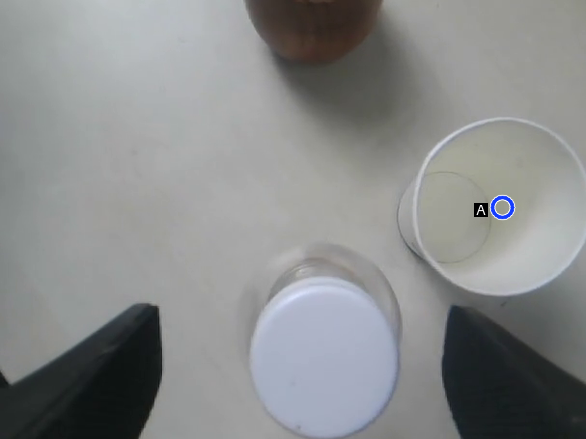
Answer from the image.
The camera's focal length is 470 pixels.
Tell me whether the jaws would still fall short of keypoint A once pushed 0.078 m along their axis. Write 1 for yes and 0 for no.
1
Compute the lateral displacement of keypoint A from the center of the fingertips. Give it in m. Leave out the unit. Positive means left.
-0.110
